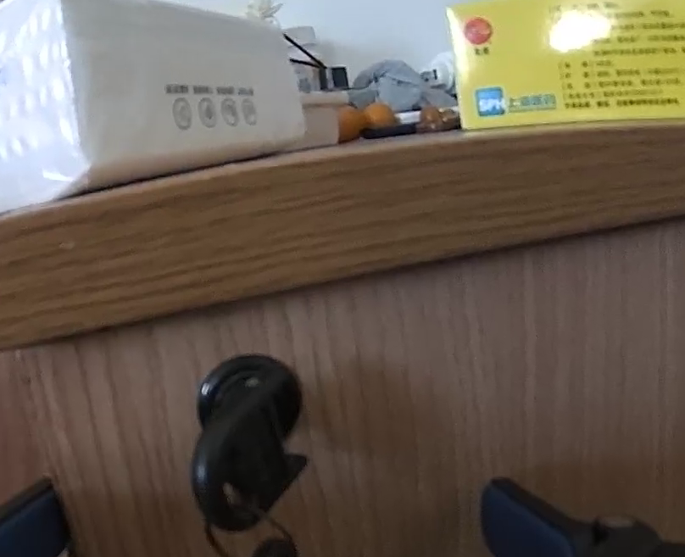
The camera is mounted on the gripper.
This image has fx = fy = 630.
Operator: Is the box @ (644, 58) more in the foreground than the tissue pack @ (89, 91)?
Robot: No.
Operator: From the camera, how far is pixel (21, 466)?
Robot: Roughly 27.6 cm.
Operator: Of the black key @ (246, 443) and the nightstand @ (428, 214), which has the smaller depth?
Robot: The black key.
